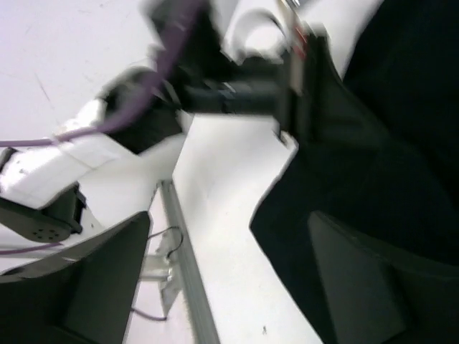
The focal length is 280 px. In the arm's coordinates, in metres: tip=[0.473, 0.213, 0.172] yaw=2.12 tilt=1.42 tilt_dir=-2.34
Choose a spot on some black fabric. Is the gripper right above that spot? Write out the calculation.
Black fabric: at (396, 193)
Going straight down, the gripper lands at: (408, 247)
Offset right in the image ≈ 0.003 m
Offset up in the image ≈ 0.046 m
Image right, in the arm's axes = (cos(yaw), sin(yaw)) = (cos(2.12), sin(2.12)) = (-0.522, 0.853)
Image up, in the arm's axes = (-sin(yaw), cos(yaw)) = (-0.853, -0.522)
Move = offset right * image right + offset up * image up = 0.003 * (-0.522, 0.853) + 0.046 * (-0.853, -0.522) = (-0.041, -0.021) m
Target = tip + move = (0.473, 0.213) + (-0.041, -0.021) = (0.432, 0.192) m
Distance to move = sqrt((-0.041)^2 + (-0.021)^2) = 0.046 m
Lined up (within 0.02 m)? 0.046 >= 0.02, so no
